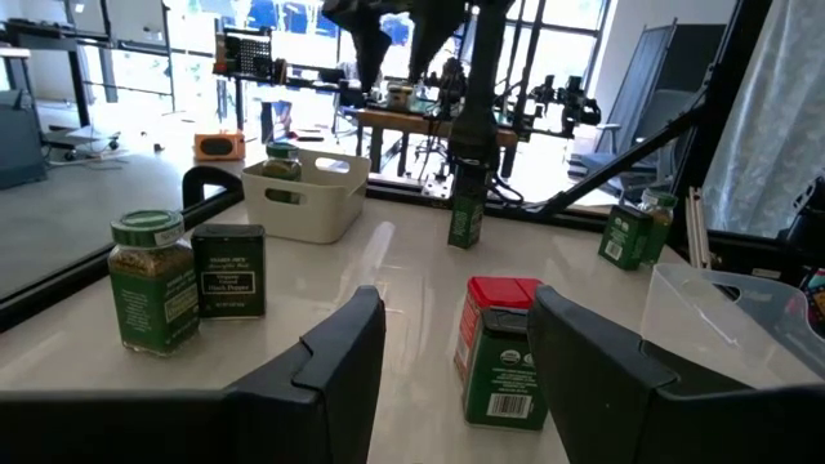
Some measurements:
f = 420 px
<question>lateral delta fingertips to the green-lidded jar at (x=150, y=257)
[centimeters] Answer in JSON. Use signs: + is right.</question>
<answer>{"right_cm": -22.5}</answer>
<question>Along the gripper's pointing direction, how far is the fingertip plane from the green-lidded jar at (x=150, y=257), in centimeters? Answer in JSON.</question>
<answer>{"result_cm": 20.9}</answer>
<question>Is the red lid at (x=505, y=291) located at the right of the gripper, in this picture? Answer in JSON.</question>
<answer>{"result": true}</answer>
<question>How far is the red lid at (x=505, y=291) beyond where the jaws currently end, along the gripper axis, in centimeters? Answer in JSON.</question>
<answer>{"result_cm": 19.4}</answer>
